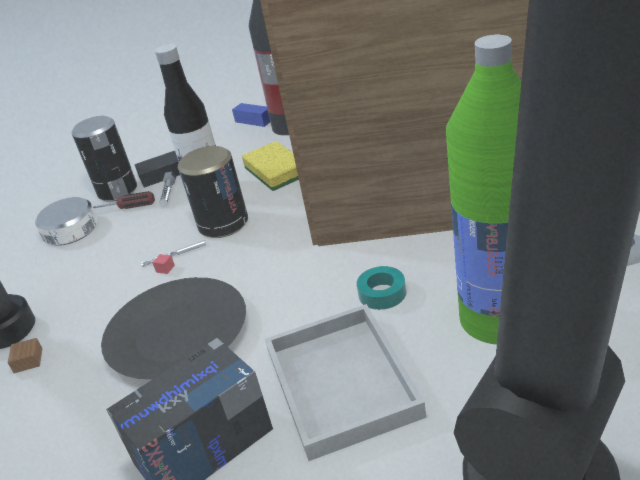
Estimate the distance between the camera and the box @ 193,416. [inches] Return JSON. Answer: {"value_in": 24.5}
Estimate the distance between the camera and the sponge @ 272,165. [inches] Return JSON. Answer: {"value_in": 42.7}
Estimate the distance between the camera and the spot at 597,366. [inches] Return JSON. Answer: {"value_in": 18.3}
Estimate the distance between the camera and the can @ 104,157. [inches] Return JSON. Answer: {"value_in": 42.5}
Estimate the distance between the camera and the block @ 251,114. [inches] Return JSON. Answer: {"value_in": 49.4}
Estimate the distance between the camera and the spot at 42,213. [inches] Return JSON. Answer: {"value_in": 41.8}
